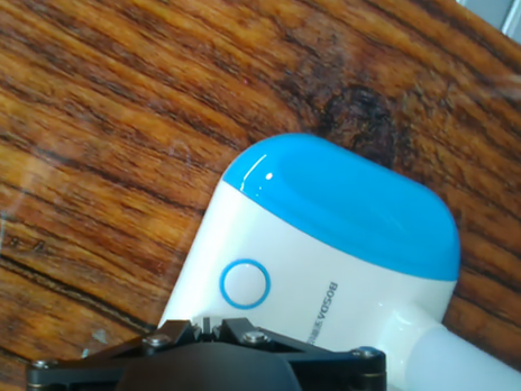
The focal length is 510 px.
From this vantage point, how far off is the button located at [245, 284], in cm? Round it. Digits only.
26
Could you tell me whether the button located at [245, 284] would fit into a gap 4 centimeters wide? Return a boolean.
true
